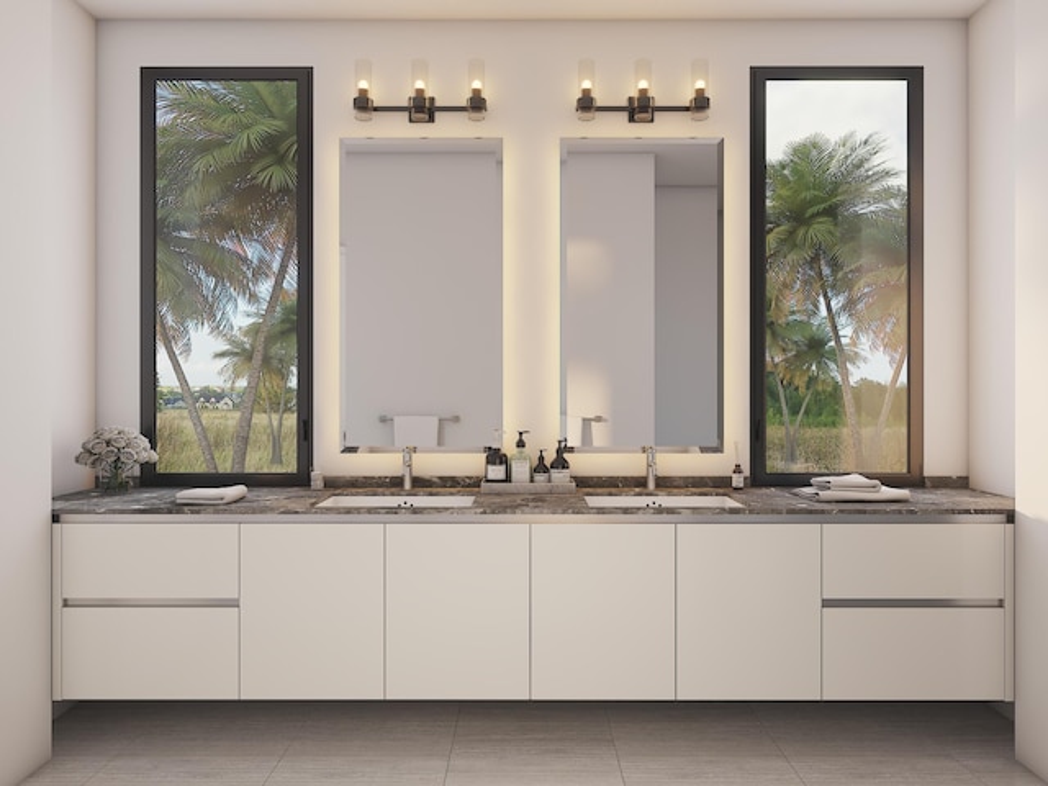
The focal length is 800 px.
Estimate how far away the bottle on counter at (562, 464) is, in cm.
341.6
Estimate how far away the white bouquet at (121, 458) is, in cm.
325.6
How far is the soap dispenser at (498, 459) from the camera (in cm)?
339.6
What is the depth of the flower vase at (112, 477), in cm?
332.9
